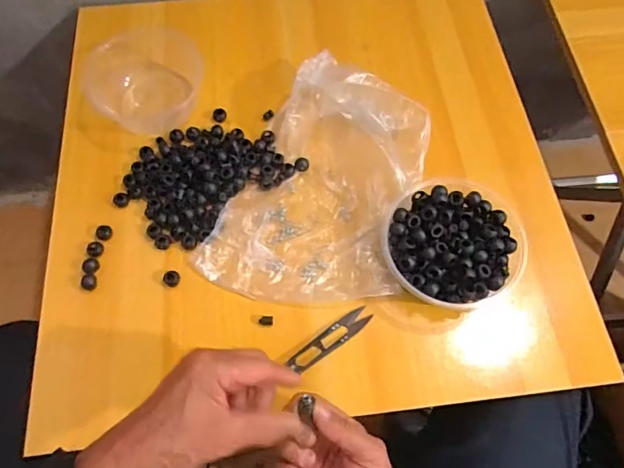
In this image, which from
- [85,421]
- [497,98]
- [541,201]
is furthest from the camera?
[497,98]

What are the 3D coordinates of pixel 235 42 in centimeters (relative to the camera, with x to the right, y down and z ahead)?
(-10.8, -27.0, 65.6)

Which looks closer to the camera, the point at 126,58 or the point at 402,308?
the point at 402,308

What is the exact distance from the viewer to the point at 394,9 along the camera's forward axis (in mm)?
674

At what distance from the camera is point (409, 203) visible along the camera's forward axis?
1.675 feet

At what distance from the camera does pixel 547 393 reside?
473 mm

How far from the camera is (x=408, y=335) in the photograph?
49.2 cm

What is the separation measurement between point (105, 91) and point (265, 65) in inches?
8.35

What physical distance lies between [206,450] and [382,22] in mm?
594

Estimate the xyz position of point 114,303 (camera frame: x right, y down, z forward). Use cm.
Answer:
(-21.5, 7.6, 50.8)

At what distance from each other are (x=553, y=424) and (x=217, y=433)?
343mm

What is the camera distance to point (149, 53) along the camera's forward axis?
637 millimetres

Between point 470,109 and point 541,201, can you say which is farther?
point 470,109

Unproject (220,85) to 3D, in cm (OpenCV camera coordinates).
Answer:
(-12.3, -20.0, 62.6)

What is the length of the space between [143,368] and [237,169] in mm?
242

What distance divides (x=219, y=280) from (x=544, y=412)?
364mm

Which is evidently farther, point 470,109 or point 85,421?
point 470,109

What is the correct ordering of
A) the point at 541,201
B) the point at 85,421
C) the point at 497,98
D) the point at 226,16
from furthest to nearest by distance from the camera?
the point at 226,16 → the point at 497,98 → the point at 541,201 → the point at 85,421

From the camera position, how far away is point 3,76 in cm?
78.7

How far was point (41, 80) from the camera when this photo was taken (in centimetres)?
79.4

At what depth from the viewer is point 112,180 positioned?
566mm

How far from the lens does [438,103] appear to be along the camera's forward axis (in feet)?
2.02

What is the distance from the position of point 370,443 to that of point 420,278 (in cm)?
17.0
